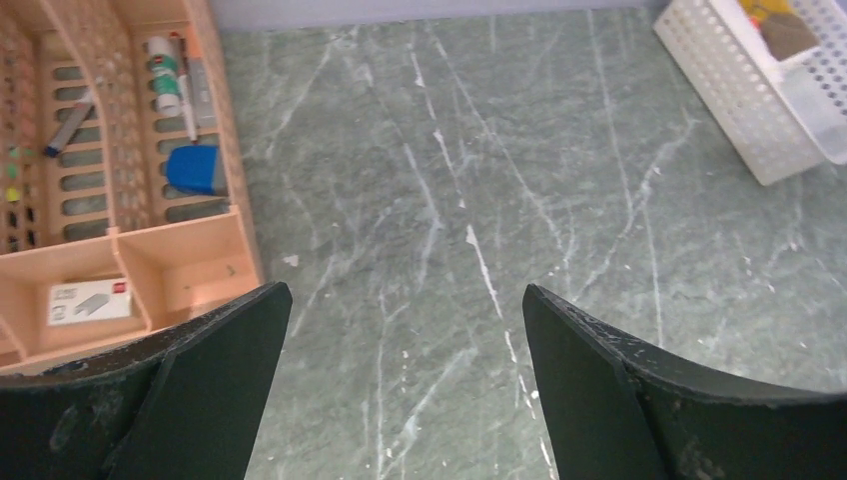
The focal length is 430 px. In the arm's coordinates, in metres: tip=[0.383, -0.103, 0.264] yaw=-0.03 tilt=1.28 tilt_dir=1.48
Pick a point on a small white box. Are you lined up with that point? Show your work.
Small white box: pixel (86, 300)
Going straight down, the gripper lands at: (363, 368)
Error right in the picture ≈ -0.211 m
Error up in the picture ≈ 0.039 m
Picture right, in the arm's axes = (cos(yaw), sin(yaw)) = (cos(-0.03), sin(-0.03)) = (1.000, -0.030)
Picture up, in the arm's axes = (-sin(yaw), cos(yaw)) = (0.030, 1.000)
Move = error right · picture right + error up · picture up = -0.211 · (1.000, -0.030) + 0.039 · (0.030, 1.000) = (-0.210, 0.045) m
Goal = tip + move = (0.383, -0.103) + (-0.210, 0.045) = (0.173, -0.058) m
Length of the move = √((-0.210)² + 0.045²) = 0.215 m
Lined up (within 0.02 m)? 0.215 ≥ 0.02, so no
